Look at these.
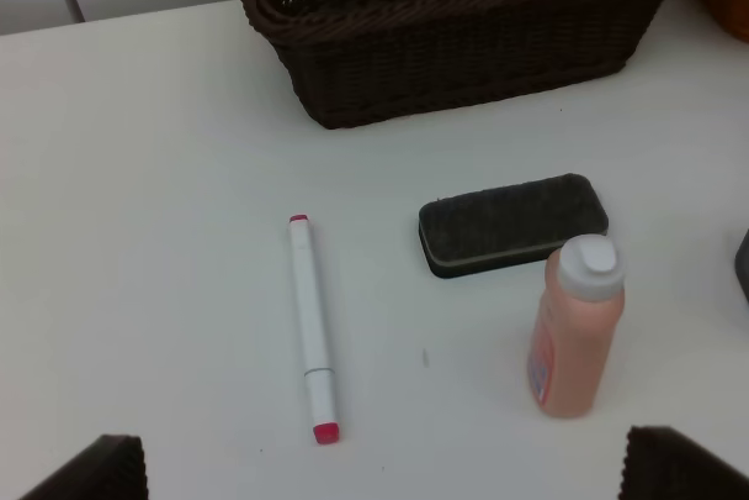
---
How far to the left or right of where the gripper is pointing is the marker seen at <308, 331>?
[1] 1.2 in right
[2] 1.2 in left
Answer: 2
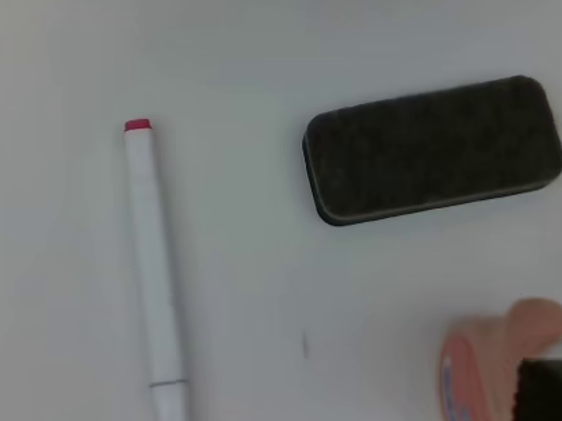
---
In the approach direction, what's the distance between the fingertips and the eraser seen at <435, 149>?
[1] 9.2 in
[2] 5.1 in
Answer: 1
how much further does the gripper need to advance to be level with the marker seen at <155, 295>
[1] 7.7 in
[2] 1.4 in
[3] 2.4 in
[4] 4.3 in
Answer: 1
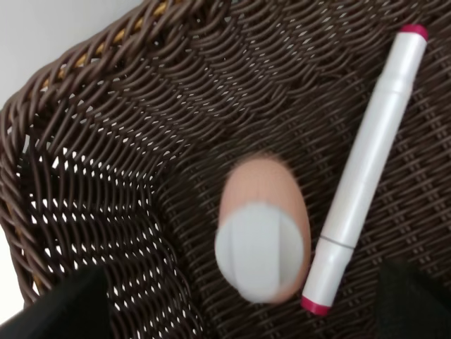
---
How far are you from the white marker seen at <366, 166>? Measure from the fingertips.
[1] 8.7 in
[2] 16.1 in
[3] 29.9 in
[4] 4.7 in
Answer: 4
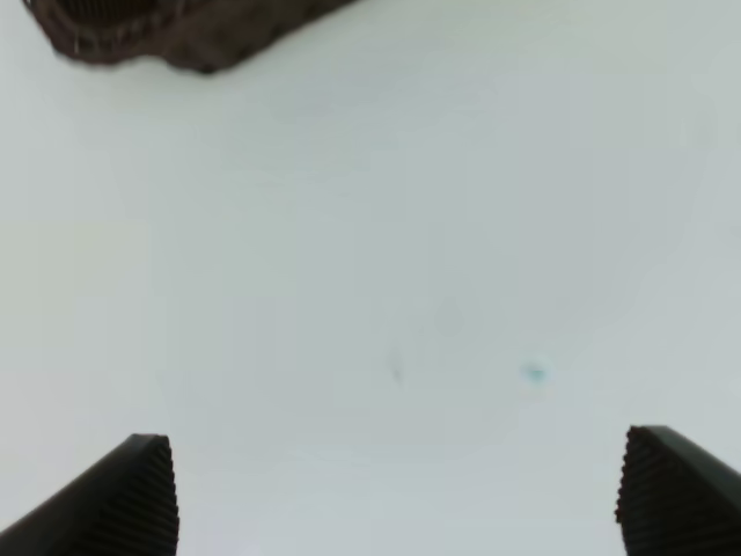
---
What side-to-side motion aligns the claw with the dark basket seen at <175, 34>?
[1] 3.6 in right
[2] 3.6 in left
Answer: 2
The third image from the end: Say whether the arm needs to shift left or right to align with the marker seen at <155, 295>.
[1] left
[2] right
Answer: 1
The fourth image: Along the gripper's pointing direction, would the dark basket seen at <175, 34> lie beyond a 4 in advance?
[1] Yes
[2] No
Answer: 1
